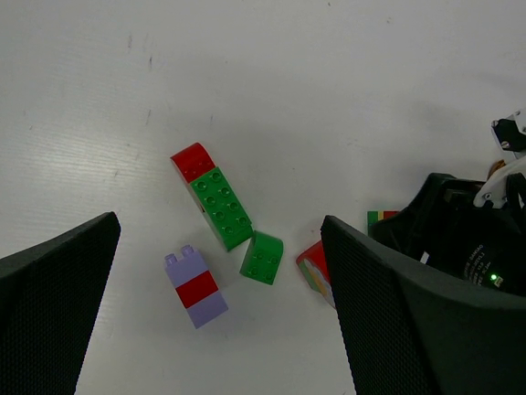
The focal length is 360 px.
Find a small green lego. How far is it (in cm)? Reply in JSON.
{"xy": [263, 257], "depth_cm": 35.4}
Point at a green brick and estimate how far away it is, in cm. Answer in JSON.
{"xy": [226, 216], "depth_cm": 33.1}
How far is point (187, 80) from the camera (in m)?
0.373
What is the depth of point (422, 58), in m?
0.445
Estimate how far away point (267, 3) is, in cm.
40.2
